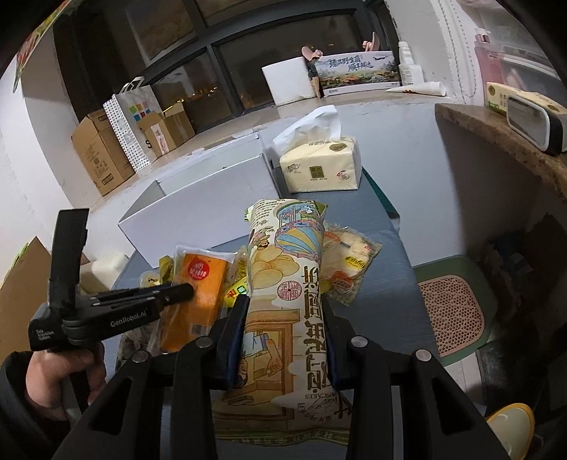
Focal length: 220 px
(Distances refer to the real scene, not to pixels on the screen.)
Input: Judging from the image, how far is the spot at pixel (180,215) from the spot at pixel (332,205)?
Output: Close to 9.7 inches.
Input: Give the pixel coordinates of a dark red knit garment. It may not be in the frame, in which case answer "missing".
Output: missing
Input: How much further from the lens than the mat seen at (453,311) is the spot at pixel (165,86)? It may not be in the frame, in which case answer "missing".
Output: Looks like 7.0 inches.
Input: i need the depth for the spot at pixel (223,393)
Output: Approximately 2.7 inches.
